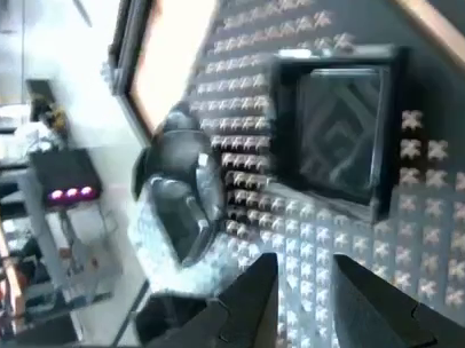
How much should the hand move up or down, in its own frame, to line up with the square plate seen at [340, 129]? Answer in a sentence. The up/down move of the end effector in its own frame that lines it up with the square plate seen at [340, 129] is 3.4 cm up.
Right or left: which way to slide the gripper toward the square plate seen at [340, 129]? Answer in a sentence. With respect to the fingers, the square plate seen at [340, 129] is located on the right.
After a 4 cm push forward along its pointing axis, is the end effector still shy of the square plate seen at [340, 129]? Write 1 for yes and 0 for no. 1
